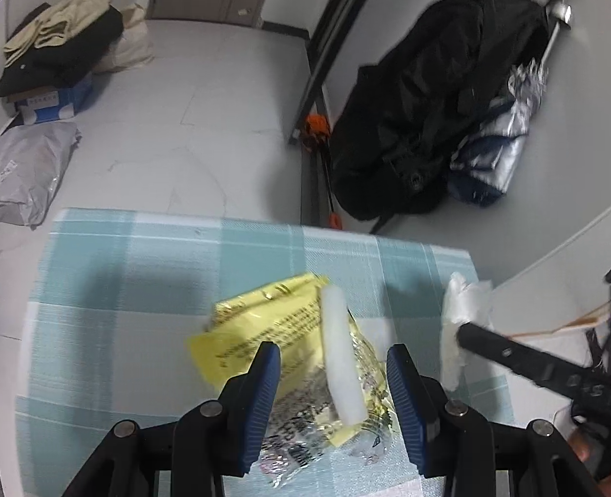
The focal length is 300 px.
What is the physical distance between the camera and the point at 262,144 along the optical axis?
988mm

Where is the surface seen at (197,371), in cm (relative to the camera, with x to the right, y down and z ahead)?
(-7.3, 7.9, 17.7)

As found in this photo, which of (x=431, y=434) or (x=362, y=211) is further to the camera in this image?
(x=362, y=211)

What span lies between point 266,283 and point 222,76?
1.32m

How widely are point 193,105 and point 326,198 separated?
0.65 meters

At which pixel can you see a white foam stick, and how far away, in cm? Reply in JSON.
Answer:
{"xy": [339, 356], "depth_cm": 18.3}

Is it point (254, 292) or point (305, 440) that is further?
point (254, 292)

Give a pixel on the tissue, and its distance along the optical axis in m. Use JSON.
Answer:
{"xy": [459, 316], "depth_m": 0.181}

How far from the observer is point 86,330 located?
0.16 meters

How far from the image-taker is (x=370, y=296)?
0.828ft

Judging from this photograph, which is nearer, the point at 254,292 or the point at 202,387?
the point at 202,387

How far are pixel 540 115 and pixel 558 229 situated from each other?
160mm

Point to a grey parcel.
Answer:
[24,170]

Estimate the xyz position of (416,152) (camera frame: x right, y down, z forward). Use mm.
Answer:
(146, -132, 370)

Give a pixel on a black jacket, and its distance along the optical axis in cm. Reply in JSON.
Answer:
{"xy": [430, 106], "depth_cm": 32.6}

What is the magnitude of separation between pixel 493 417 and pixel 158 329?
309 millimetres

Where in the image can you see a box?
[52, 105]

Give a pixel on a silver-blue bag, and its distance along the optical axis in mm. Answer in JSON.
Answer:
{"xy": [498, 150], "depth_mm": 292}

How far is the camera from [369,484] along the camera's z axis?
0.538ft

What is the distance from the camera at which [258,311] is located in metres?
0.17

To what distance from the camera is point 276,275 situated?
0.23 metres

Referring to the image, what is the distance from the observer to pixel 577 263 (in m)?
0.31

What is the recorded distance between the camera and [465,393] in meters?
0.23
